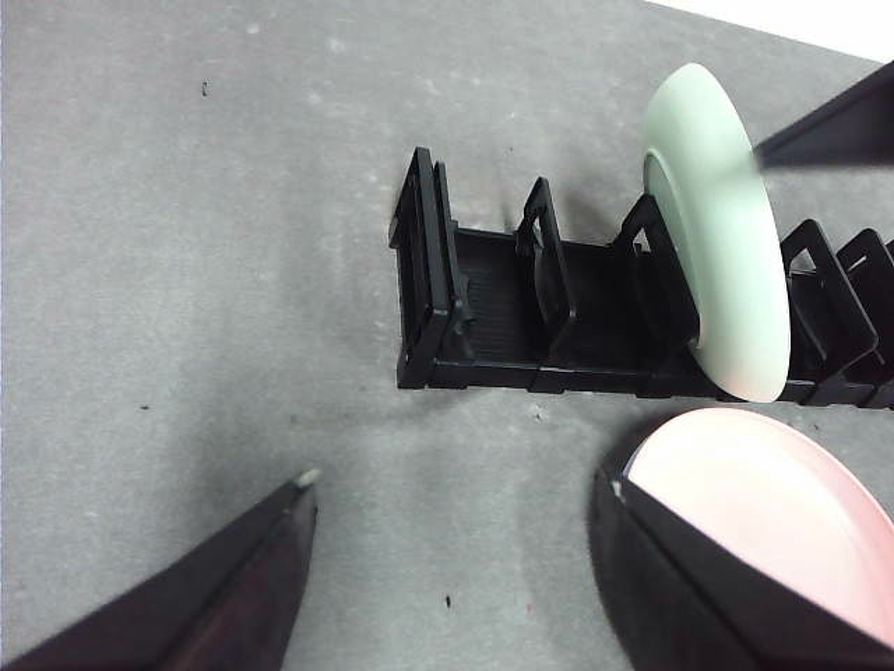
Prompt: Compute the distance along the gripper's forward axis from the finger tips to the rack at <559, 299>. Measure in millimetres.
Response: 236 millimetres.

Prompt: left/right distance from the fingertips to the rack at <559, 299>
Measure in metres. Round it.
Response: 0.06 metres right.

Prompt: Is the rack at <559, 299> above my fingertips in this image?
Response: Yes.

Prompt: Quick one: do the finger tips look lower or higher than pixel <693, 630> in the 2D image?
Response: Higher.

